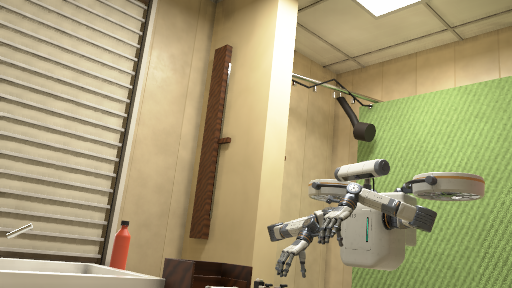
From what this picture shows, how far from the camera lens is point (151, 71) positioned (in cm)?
264.7

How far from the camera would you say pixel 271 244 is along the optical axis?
2283mm

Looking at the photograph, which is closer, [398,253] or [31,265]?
[31,265]

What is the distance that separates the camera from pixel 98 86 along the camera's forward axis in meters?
2.408

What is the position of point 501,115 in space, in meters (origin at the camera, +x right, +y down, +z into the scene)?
(1.532, -0.178, 2.676)

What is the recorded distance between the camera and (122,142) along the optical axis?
97.09 inches

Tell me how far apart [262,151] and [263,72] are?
484mm

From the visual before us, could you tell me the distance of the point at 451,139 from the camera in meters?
2.868

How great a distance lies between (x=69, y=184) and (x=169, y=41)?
1105 mm

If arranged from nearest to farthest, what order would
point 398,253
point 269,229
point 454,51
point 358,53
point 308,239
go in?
1. point 308,239
2. point 398,253
3. point 269,229
4. point 454,51
5. point 358,53

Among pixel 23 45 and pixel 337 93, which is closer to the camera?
pixel 23 45

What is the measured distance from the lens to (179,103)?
276.3 cm

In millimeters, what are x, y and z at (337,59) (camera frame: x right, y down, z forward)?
(708, -734, 3726)

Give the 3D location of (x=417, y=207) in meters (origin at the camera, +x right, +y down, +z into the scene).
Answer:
(0.574, 0.226, 1.525)

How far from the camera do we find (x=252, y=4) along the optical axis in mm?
2741

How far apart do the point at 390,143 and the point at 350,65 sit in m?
0.943

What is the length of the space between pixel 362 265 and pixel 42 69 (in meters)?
1.839

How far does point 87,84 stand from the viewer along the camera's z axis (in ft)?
7.762

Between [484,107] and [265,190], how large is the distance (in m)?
1.572

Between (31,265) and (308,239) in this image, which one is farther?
(308,239)

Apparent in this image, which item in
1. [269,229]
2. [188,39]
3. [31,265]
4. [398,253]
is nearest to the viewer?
[31,265]

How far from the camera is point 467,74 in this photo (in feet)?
10.188

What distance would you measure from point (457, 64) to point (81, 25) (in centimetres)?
259.0
